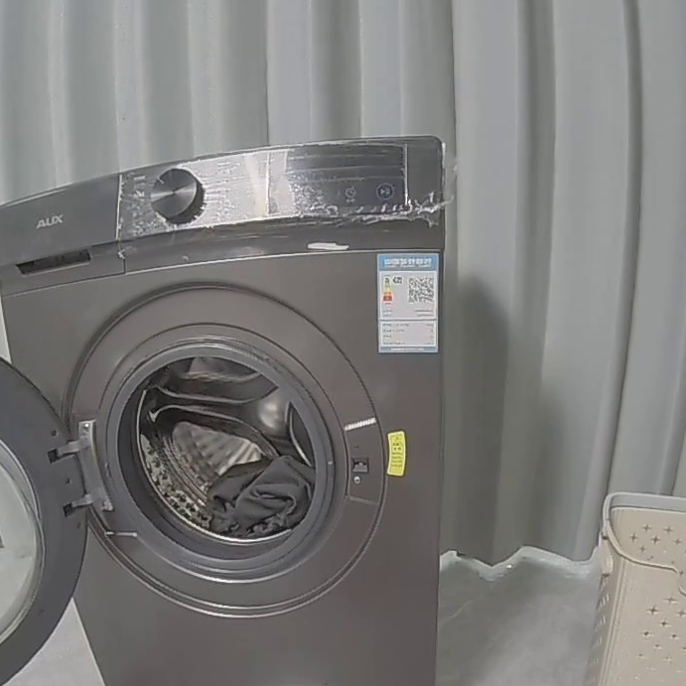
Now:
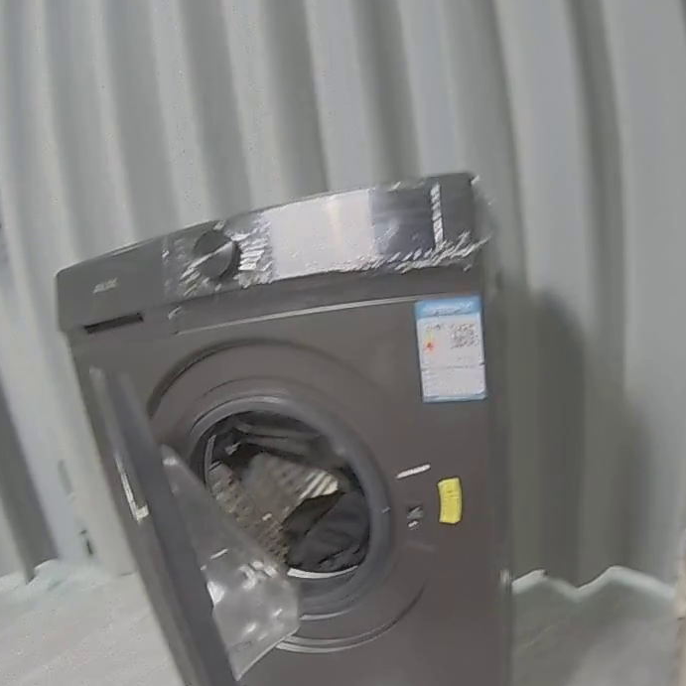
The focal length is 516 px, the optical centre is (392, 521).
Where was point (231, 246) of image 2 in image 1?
[194, 186]
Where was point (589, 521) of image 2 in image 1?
[504, 501]
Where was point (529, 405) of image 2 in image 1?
[455, 384]
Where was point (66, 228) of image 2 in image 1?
out of view
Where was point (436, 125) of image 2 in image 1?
[382, 109]
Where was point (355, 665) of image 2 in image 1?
[289, 631]
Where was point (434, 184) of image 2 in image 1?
[403, 143]
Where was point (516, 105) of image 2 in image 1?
[460, 99]
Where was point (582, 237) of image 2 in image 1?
[512, 228]
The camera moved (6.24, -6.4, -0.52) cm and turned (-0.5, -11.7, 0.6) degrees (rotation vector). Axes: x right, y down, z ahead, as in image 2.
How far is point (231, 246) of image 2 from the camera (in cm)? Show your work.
In image 1: (194, 186)
Lens distortion: too large to triangulate
Depth by eye ≈ 53.5 cm
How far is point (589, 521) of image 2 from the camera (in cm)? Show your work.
In image 1: (504, 501)
Lens distortion: too large to triangulate
Depth by eye ≈ 118.7 cm
